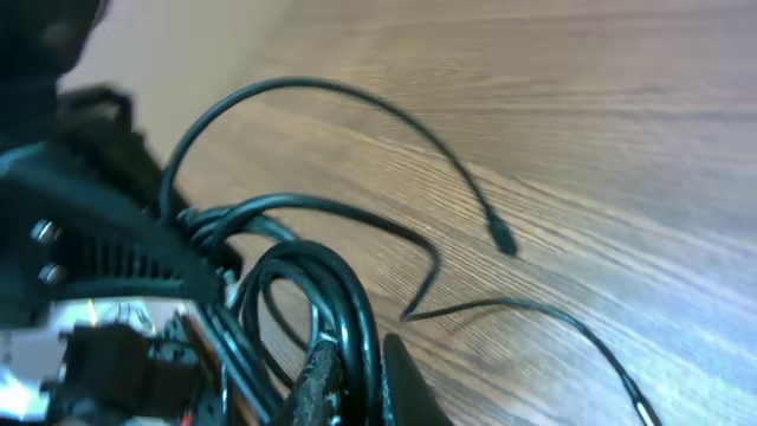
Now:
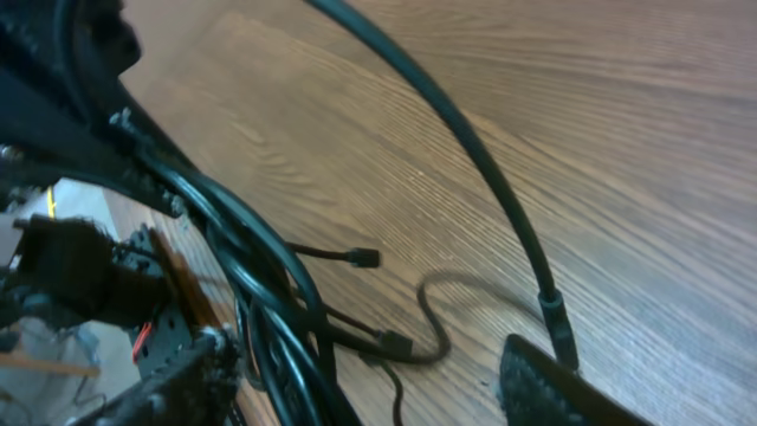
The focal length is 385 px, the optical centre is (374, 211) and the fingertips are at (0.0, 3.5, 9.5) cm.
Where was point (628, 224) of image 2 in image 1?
[635, 250]
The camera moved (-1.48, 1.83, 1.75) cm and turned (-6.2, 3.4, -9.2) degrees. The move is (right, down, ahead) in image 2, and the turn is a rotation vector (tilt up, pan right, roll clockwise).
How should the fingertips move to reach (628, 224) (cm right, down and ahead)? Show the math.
Match in image 1: (635, 250)
Lens distortion: small
Without the rotation = (635, 250) rotated by (6.2, -3.4, 9.2) degrees = (595, 245)
Parallax in x = 595 - 628 = -33 px
Pixels from centre = 595 - 374 = 221 px
Depth = (focal length * move right - pixels from centre * move ahead) / parallax = (385 * (-1.48) - 221 * 1.75) / (-33) = (-569.8 - 386.75) / (-33) = -956.55 / (-33) = 29.0 cm
Right of the camera ≈ 19.3 cm
Down from the camera ≈ 1.0 cm
Offset = (right, down, depth) - fingertips = (19.3, 1.0, 29.0) - (0.0, 3.5, 9.5) = (19.3, -2.5, 19.5) cm
Would closing now pinch that exact spot? no
